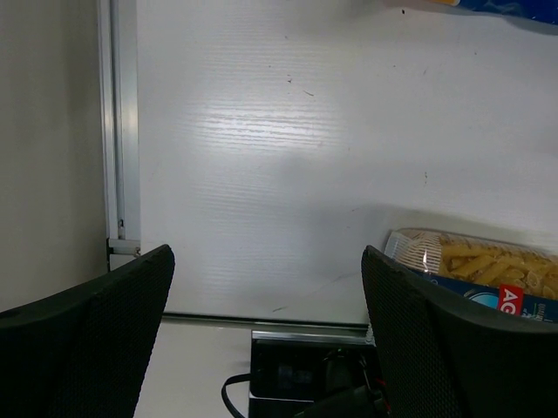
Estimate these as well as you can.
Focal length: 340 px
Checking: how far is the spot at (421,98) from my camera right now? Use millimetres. 340 mm, roughly.
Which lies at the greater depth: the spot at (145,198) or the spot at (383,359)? The spot at (145,198), by depth.
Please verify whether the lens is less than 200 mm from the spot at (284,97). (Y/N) N.
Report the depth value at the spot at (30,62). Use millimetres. The spot at (30,62) sits about 348 mm away.
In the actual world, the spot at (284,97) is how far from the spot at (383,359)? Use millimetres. It's about 284 mm.
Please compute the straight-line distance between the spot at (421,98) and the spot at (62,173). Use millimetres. They're about 388 mm apart.
